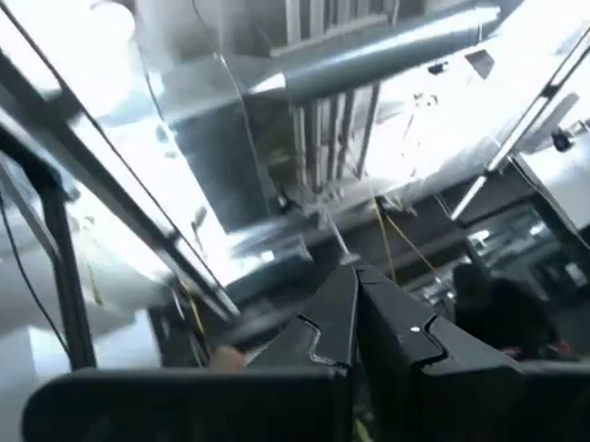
Operator: What's the spatial distance between the surface at (113, 43) and the surface at (91, 233) in centimeters?
Robot: I get 92 cm.
Operator: Estimate the distance between the camera and the surface at (466, 166). [centimeters]
Robot: Estimated at 390 cm.
Operator: Checking: how far is the surface at (468, 44) from my camera right now in centimeters?
Robot: I'd say 210 cm.
Operator: How far does the surface at (113, 43) lie from the point of view of this shot in centimeters?
Robot: It's roughly 147 cm from the lens.
Operator: How much distance separates the camera from the surface at (435, 156) in centimeters?
Robot: The surface at (435, 156) sits about 348 cm away.
Operator: What is the distance between the surface at (466, 166) and the surface at (547, 54), measured point to point in centimeters?
Robot: About 141 cm.
Operator: Which has the lower depth value, the surface at (91, 233) or the surface at (547, 54)?
Robot: The surface at (91, 233), by the look of it.
